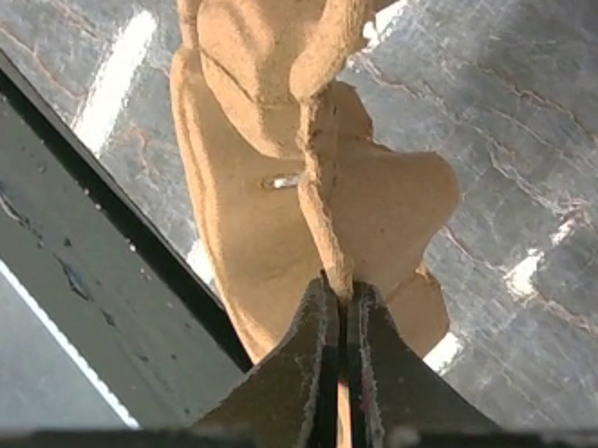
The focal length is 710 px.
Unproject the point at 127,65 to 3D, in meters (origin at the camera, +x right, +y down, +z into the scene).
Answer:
(-0.088, -0.082, 0.369)

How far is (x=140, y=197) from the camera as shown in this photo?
0.401 meters

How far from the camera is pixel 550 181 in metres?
0.259

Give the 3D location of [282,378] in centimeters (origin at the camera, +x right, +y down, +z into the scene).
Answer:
(-0.2, 2.1, 9.5)

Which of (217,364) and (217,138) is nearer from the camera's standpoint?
(217,138)

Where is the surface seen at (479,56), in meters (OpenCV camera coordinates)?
(0.068, -0.062, 0.258)

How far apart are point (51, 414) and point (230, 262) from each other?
39.8cm

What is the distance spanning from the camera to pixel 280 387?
0.303 feet

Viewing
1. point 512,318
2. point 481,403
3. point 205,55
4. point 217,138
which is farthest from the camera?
point 481,403

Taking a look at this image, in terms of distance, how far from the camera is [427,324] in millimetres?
177

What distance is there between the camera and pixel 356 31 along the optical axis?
0.107 metres

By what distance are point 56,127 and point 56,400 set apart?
0.717 ft

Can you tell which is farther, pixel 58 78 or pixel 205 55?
pixel 58 78

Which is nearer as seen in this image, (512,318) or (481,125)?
(481,125)

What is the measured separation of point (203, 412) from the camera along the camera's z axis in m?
0.435

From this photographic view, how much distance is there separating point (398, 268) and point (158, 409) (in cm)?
34.6

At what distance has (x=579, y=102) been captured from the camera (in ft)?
0.795

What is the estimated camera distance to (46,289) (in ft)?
1.593

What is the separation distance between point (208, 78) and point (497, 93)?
140mm

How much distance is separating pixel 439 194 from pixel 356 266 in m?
0.042

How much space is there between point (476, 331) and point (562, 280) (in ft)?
0.158

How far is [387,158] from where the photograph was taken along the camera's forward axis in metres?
0.154

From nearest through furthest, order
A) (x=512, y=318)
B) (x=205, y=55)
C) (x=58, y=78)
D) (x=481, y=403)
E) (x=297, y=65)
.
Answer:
(x=297, y=65) → (x=205, y=55) → (x=512, y=318) → (x=481, y=403) → (x=58, y=78)
